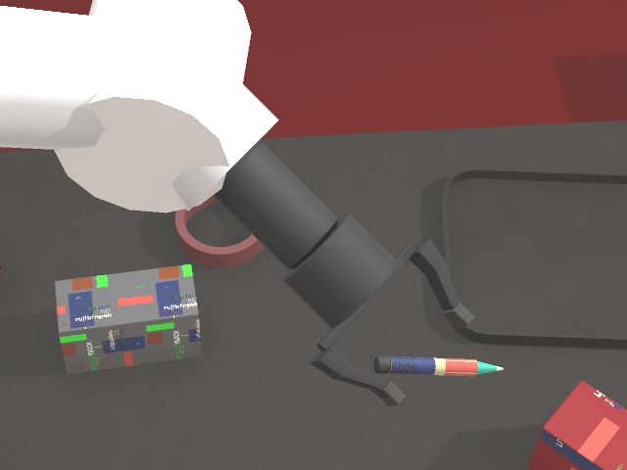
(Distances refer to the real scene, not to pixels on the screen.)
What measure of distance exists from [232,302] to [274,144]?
0.215 m

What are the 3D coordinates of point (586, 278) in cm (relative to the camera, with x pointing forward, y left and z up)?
(136.6, -27.9, -4.5)

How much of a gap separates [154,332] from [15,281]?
0.184 metres

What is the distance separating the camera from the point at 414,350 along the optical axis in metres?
1.309

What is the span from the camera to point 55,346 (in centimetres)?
129.8

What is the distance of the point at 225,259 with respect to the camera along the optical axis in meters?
1.351

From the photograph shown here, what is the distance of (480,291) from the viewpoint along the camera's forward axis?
135.2cm

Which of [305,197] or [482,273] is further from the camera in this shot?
[482,273]

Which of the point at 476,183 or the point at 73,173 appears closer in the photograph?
the point at 73,173

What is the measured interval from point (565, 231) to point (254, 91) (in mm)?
1086

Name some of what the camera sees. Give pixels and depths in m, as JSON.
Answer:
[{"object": "box", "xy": [127, 318], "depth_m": 1.232}]

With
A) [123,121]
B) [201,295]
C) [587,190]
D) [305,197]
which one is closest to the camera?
[123,121]

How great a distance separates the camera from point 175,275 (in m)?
1.263

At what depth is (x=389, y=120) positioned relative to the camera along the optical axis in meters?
2.358

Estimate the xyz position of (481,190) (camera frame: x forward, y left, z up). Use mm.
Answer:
(1433, -180, 48)

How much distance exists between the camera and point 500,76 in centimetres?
243.4

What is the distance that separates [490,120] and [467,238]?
39.66 inches

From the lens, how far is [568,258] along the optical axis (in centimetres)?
138.1
